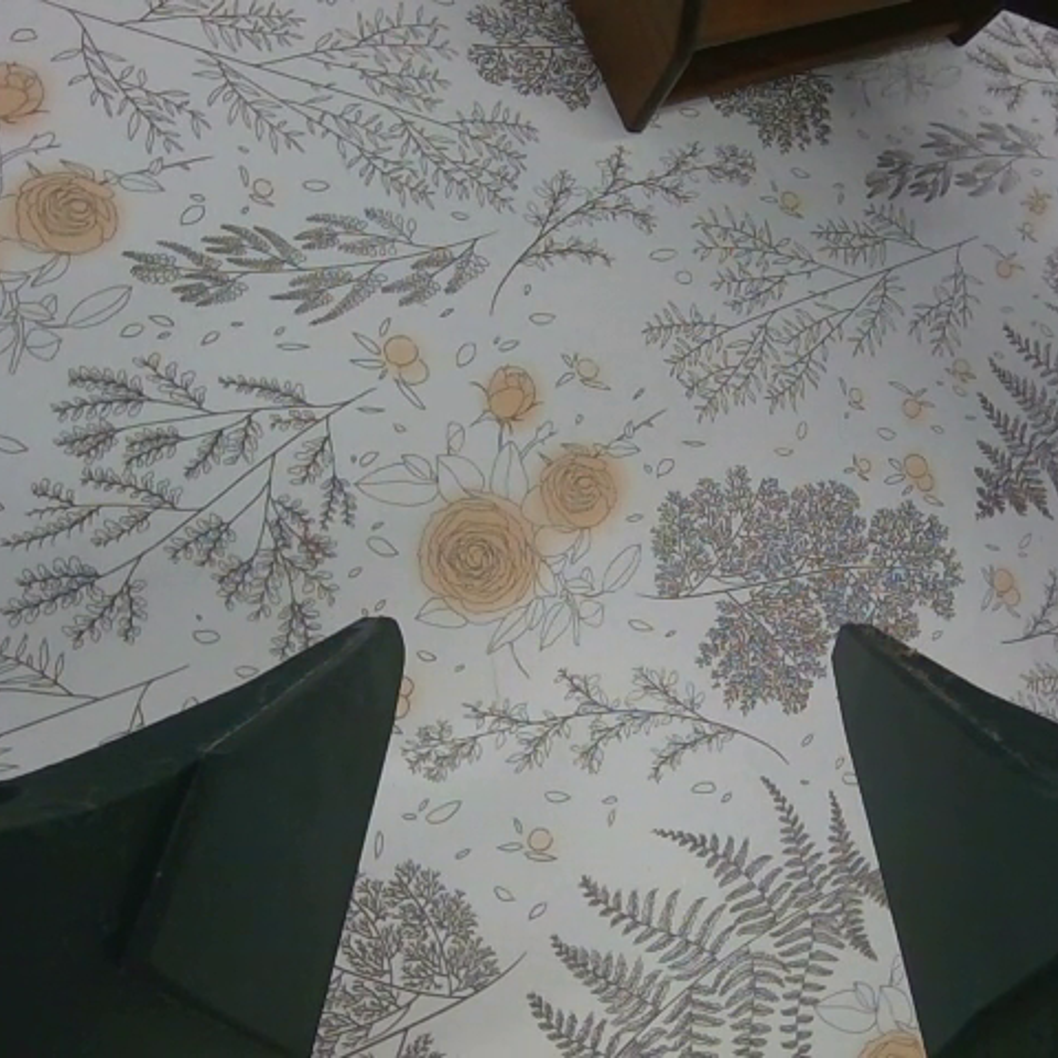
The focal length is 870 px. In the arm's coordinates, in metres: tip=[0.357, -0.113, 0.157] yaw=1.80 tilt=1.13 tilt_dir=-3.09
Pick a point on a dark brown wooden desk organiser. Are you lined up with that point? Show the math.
Dark brown wooden desk organiser: at (657, 49)
Where the gripper would land if it went straight down: (470, 679)
Gap right in the picture ≈ 0.043 m
Gap up in the picture ≈ 0.207 m
Picture right, in the arm's axes = (cos(yaw), sin(yaw)) = (cos(1.80), sin(1.80)) = (-0.227, 0.974)
Picture up, in the arm's axes = (-sin(yaw), cos(yaw)) = (-0.974, -0.227)
Move = gap right × picture right + gap up × picture up = 0.043 × (-0.227, 0.974) + 0.207 × (-0.974, -0.227) = (-0.211, -0.005) m
New position = tip + move = (0.357, -0.113) + (-0.211, -0.005) = (0.146, -0.118) m
Distance to move = √((-0.211)² + (-0.005)²) = 0.211 m
Lined up (within 0.02 m)? 0.211 ≥ 0.02, so no
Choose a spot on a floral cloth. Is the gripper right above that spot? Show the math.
Floral cloth: at (336, 325)
Where the gripper would land if it went straight down: (470, 679)
Gap right in the picture ≈ -0.050 m
Gap up in the picture ≈ 0.111 m
Picture right, in the arm's axes = (cos(yaw), sin(yaw)) = (cos(1.80), sin(1.80)) = (-0.227, 0.974)
Picture up, in the arm's axes = (-sin(yaw), cos(yaw)) = (-0.974, -0.227)
Move = gap right × picture right + gap up × picture up = -0.050 × (-0.227, 0.974) + 0.111 × (-0.974, -0.227) = (-0.097, -0.074) m
New position = tip + move = (0.357, -0.113) + (-0.097, -0.074) = (0.260, -0.187) m
Distance to move = √((-0.097)² + (-0.074)²) = 0.122 m
Lined up (within 0.02 m)? 0.122 ≥ 0.02, so no
